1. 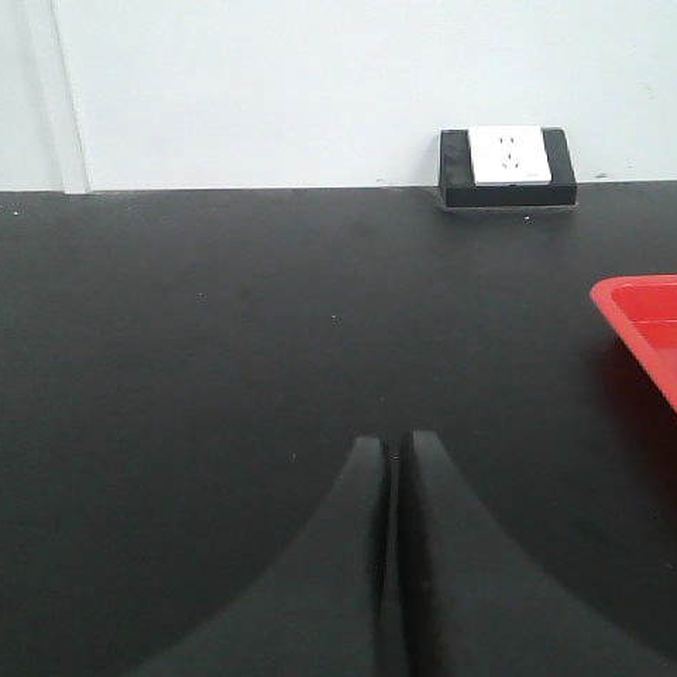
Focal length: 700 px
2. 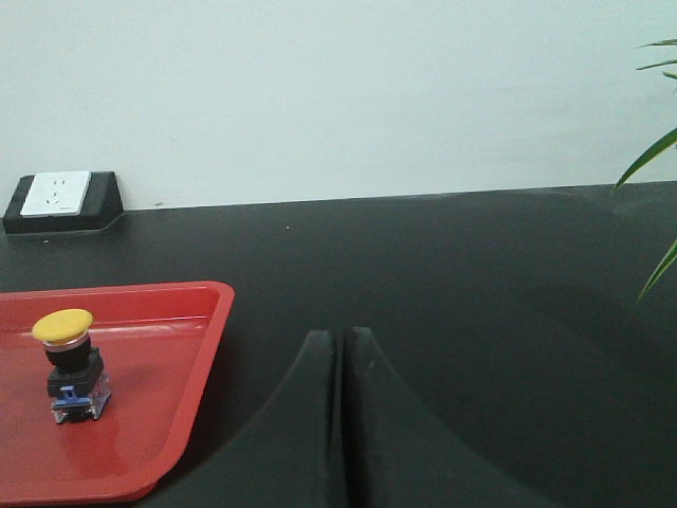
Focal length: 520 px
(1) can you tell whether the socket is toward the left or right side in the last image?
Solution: left
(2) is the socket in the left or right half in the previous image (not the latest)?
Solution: right
